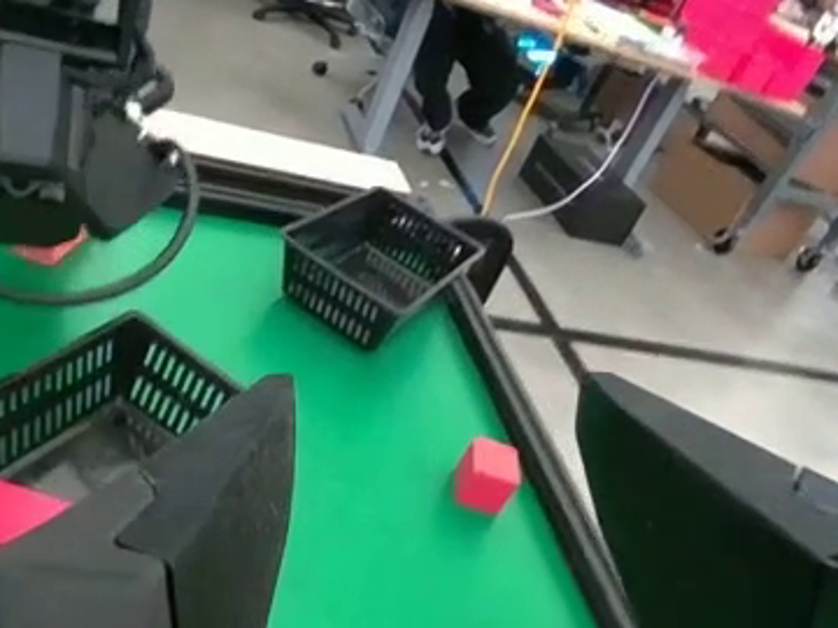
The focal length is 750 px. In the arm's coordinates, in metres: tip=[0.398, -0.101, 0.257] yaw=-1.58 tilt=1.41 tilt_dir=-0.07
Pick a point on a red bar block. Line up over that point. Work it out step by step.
Red bar block: pixel (5, 510)
Where the gripper would land: below the image
Error right in the image ~ -0.099 m
Error up in the image ~ 0.148 m
Image right, in the arm's axes = (cos(yaw), sin(yaw)) = (cos(-1.58), sin(-1.58)) = (-0.009, -1.000)
Image up, in the arm's axes = (-sin(yaw), cos(yaw)) = (1.000, -0.009)
Move = error right * image right + error up * image up = -0.099 * (-0.009, -1.000) + 0.148 * (1.000, -0.009) = (0.149, 0.098) m
Target = tip + move = (0.398, -0.101) + (0.149, 0.098) = (0.547, -0.003) m
Length of the move = sqrt(0.149**2 + 0.098**2) = 0.178 m
Already lined up (within 0.02 m)? 0.178 >= 0.02, so no
